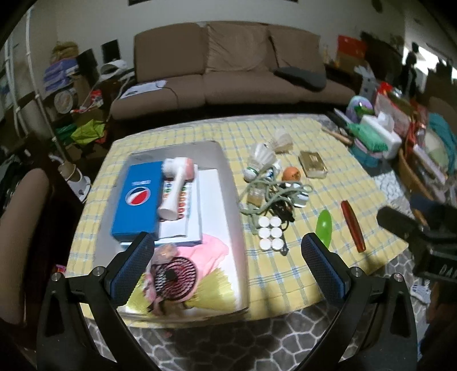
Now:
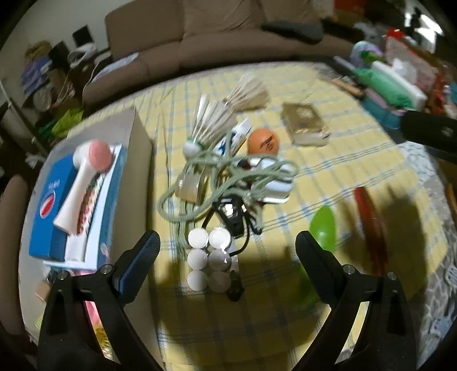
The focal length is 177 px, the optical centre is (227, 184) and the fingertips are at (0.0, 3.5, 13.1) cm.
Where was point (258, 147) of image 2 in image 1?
[290, 177]
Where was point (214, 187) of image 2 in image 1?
[268, 196]
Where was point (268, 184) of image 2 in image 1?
[297, 195]
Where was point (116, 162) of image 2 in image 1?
[197, 176]
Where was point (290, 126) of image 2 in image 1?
[304, 166]
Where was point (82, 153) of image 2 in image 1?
[177, 165]
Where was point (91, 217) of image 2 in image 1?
[189, 208]
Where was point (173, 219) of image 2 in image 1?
[247, 212]
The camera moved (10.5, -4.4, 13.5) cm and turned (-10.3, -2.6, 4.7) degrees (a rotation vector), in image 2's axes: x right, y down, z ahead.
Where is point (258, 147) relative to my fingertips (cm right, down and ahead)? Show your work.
In image 1: (290, 177)
Lens distortion: too large to triangulate
Depth by eye ~ 18.7 cm
Right of the camera ~ 3.5 cm
Down from the camera ~ -4.0 cm
Offset = (right, down, depth) - fingertips = (3.5, -4.0, 18.7) - (0.0, 3.5, 13.1) = (3.5, -7.5, 5.6) cm
Between the fingers? no
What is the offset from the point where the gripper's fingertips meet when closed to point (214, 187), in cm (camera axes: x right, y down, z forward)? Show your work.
In image 1: (268, 196)
Lens distortion: small
Without the rotation = (268, 196) rotated by (10.3, 2.6, -4.7) degrees = (276, 160)
Parallax in x = 276 - 214 = 62 px
Pixels from centre = 276 - 227 = 49 px
Depth = (focal length * move right - pixels from centre * move ahead) / parallax = (177 * 10.5 - 49 * 13.5) / 62 = (1858.5 - 661.5) / 62 = 1197 / 62 = 19.3 cm
Right of the camera = (x - centre x) * depth / focal length = (214 - 227) * 19.3 / 177 = -1.4 cm
Down from the camera = (y - centre y) * depth / focal length = (187 - 184) * 19.3 / 177 = 0.3 cm
Offset = (right, down, depth) - fingertips = (-1.4, 0.3, 19.3) - (0.0, 3.5, 13.1) = (-1.4, -3.2, 6.2) cm
Between the fingers? no
